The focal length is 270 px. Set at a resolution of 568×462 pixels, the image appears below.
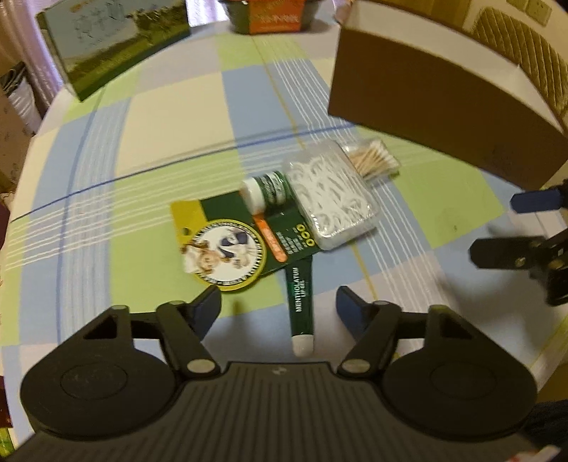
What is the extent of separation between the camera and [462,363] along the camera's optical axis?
52 mm

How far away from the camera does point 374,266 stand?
21.4 centimetres

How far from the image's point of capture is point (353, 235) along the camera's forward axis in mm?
208

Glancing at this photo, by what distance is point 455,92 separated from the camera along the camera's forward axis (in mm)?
206

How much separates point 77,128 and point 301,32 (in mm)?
456

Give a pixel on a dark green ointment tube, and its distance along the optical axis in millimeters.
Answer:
[300,306], 190 millimeters

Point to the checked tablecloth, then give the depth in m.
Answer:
(170, 117), 0.301 m

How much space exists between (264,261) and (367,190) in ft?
0.330

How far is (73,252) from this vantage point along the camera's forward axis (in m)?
0.213

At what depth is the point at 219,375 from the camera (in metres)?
0.058

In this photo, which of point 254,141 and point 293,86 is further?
point 293,86

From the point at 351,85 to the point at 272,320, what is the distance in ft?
0.815

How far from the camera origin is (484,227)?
232 mm

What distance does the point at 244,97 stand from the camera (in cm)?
31.9

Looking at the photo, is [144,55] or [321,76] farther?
[144,55]

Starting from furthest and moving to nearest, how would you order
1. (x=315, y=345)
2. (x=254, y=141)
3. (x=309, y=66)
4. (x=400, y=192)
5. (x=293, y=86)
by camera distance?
(x=309, y=66) → (x=293, y=86) → (x=254, y=141) → (x=400, y=192) → (x=315, y=345)

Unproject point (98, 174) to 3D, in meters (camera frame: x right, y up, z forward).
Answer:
(-0.217, 0.062, 0.259)

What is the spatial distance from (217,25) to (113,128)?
0.370 m

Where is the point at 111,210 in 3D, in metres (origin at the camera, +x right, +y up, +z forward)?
(-0.177, 0.018, 0.237)
